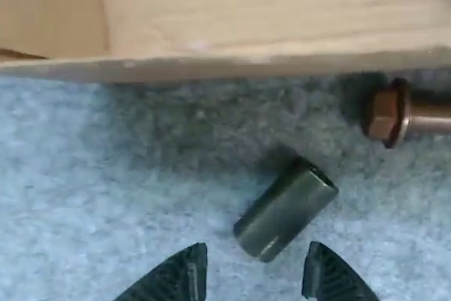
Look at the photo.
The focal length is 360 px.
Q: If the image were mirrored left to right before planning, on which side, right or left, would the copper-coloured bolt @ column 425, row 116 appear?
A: left
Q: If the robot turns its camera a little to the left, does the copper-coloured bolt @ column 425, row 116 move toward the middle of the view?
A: no
